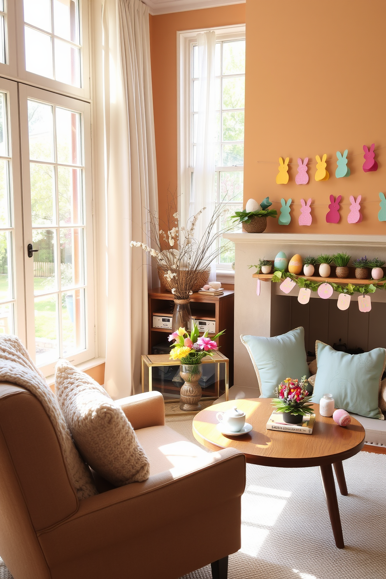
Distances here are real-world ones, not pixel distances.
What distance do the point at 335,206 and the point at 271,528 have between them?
2025 millimetres

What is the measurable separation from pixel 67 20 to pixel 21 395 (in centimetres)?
295

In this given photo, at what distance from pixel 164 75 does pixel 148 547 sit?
3623mm

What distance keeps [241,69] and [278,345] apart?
223 centimetres

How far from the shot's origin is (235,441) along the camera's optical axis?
214 centimetres

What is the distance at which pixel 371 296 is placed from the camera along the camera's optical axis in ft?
10.7

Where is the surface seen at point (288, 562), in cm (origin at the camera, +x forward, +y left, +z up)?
(202, -39, -110)

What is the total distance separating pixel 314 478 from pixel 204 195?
229 cm

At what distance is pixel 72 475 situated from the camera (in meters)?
1.50

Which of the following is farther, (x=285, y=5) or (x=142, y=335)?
(x=142, y=335)

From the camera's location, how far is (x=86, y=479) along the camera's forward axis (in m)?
1.55

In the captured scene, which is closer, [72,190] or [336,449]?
[336,449]

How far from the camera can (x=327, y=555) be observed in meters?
2.05

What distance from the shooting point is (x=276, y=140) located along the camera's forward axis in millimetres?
3432

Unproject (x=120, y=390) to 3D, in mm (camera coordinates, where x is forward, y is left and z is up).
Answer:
(3754, 544, -764)

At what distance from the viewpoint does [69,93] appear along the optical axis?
3.38 m

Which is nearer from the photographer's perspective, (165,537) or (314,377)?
(165,537)

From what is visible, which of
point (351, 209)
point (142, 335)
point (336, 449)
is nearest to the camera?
point (336, 449)

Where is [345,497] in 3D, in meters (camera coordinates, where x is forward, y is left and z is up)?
(2.48, -0.76, -1.03)

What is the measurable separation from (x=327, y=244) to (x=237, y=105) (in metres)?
1.47

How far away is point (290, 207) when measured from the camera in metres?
3.45

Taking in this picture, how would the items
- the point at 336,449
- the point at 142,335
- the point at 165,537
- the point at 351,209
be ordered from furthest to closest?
the point at 142,335, the point at 351,209, the point at 336,449, the point at 165,537

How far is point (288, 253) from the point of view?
136 inches
